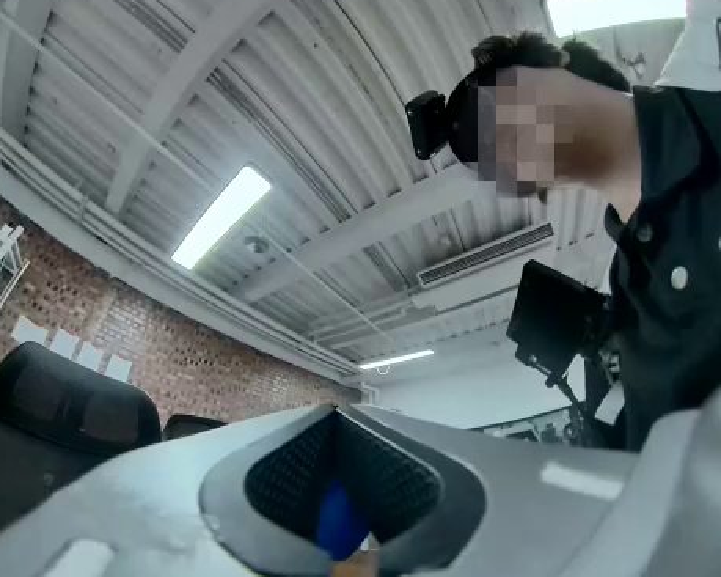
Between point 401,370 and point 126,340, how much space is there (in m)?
3.97

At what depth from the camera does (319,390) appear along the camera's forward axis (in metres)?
3.75

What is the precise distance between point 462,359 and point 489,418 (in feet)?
3.25

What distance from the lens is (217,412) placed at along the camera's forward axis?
217.4 cm

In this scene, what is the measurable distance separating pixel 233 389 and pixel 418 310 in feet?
8.23

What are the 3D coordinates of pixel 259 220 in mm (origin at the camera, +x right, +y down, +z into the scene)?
(-924, -634, 2018)

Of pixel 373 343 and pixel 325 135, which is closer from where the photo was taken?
pixel 325 135

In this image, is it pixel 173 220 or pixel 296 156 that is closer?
pixel 296 156

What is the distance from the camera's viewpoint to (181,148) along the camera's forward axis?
137.1cm

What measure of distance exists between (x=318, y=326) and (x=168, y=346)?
1971mm

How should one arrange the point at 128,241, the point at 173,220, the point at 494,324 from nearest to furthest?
1. the point at 128,241
2. the point at 173,220
3. the point at 494,324

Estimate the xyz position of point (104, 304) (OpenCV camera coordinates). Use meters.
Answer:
(-2.388, 0.171, 1.475)

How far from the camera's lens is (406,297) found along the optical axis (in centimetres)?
277.3

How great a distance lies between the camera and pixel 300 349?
330.5 centimetres

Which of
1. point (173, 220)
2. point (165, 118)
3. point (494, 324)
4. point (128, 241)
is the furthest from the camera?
point (494, 324)

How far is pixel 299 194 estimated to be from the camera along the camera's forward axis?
6.086ft

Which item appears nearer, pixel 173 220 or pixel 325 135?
pixel 325 135

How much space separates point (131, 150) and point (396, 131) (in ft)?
6.37

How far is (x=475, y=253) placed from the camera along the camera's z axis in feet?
7.15

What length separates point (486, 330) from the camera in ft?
11.92

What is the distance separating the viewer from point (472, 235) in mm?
2246

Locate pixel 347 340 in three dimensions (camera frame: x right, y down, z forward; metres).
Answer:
(-0.174, 0.759, 3.413)

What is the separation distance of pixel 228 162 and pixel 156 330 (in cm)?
183.6
